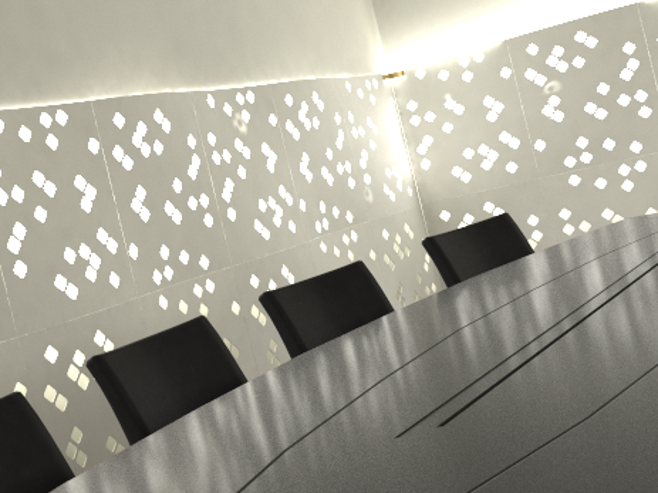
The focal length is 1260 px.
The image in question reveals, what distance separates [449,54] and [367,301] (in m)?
3.03

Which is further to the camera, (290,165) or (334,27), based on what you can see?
(334,27)

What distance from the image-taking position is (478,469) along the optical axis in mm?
1350

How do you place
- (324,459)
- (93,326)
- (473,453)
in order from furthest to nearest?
(93,326) > (324,459) > (473,453)

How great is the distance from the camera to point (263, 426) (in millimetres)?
1862

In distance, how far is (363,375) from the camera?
2.12m

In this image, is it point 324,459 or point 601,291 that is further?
point 601,291

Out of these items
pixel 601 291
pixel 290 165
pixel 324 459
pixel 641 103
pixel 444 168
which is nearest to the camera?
pixel 324 459

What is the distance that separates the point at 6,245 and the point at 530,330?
1.83 metres

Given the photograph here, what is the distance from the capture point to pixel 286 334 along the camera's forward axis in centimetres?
303

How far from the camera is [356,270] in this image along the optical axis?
333 centimetres

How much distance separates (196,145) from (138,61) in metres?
0.37

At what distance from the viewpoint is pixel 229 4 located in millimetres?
4997

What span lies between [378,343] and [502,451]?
1.06 metres

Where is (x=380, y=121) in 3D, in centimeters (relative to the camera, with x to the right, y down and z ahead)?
(24, -58, 592)

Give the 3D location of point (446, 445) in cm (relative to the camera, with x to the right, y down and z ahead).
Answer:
(14, 23, 149)

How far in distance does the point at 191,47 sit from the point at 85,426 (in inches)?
64.5

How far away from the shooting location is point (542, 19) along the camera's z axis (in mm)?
5871

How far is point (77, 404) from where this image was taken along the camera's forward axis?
3.66m

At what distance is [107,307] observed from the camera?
384cm

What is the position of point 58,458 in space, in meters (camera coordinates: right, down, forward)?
(-0.46, 0.36, 2.14)

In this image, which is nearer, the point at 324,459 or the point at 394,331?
the point at 324,459

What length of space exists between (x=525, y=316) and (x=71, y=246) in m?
1.80
